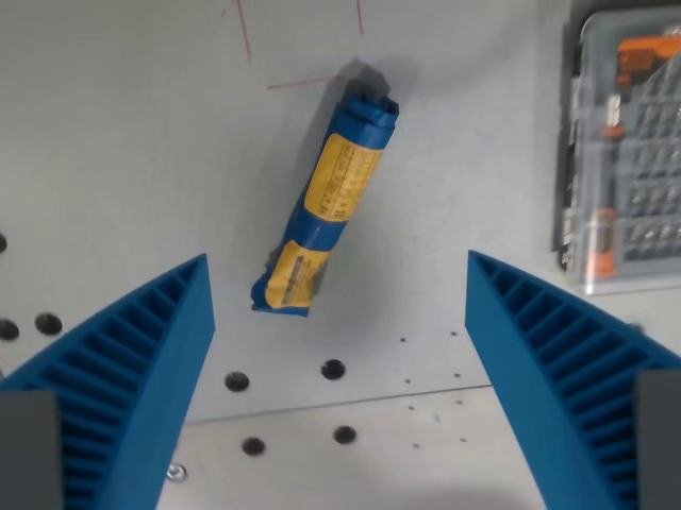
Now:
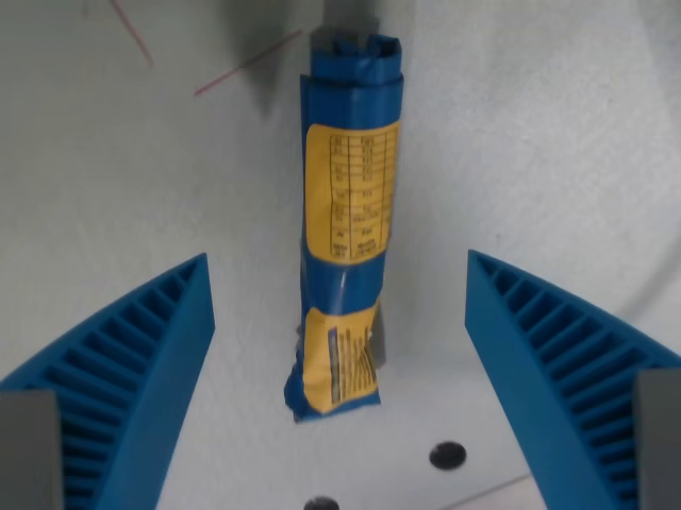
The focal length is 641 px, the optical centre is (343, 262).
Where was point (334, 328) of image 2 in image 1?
[302, 256]
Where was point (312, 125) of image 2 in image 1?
[334, 133]
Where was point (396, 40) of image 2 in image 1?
[397, 105]
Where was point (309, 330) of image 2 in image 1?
[284, 253]
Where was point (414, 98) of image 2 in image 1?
[394, 138]
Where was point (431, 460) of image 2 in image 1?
[321, 370]
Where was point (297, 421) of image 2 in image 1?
[254, 308]
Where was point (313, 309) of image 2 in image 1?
[292, 241]
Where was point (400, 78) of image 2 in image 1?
[393, 127]
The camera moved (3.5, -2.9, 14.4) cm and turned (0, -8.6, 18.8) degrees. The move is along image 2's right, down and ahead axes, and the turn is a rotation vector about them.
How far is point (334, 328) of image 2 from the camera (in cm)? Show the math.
Match in image 1: (302, 256)
Lens distortion: small
Corrected for the turn = (302, 256) rotated by (0, 8.6, -18.8) degrees = (397, 254)
Shift in y = 254 - 328 = -74 px
Pixels from centre = 254 - 262 = -8 px
Depth = (focal length * move down - pixels from centre * move ahead) / shift = (641 * (-2.9) - (-8) * 14.4) / (-74) = (-1858.9 - (-115.2)) / (-74) = -1743.7 / (-74) = 23.6 cm
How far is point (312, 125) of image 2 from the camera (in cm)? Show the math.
Match in image 1: (334, 133)
Lens distortion: small
Corrected for the turn = (334, 133) rotated by (0, 8.6, -18.8) degrees = (387, 127)
Shift in x = 387 - 312 = 75 px
Pixels from centre = 387 - 343 = 44 px
Depth = (focal length * move right - pixels from centre * move ahead) / shift = (641 * 3.5 - 44 * 14.4) / 75 = (2243.5 - 633.6) / 75 = 1609.9 / 75 = 21.5 cm
